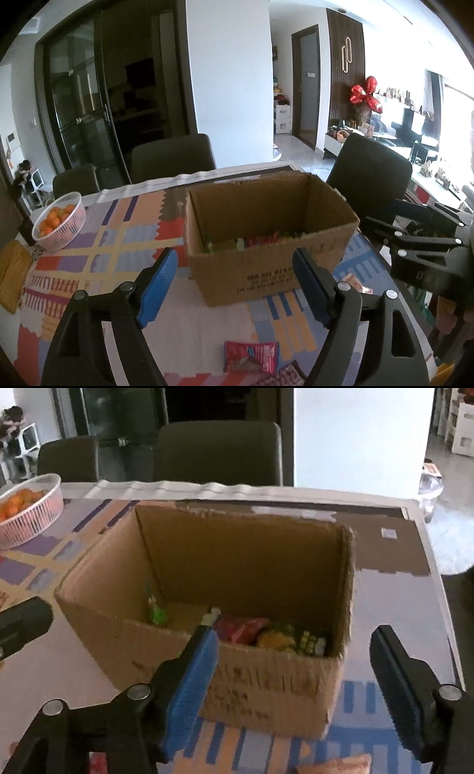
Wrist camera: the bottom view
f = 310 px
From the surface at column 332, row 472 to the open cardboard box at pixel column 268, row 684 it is 131.4 centimetres.
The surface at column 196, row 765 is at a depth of 26.2 centimetres.
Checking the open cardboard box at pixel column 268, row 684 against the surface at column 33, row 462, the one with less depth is the open cardboard box at pixel column 268, row 684.
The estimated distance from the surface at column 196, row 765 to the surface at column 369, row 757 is 16.0 centimetres.
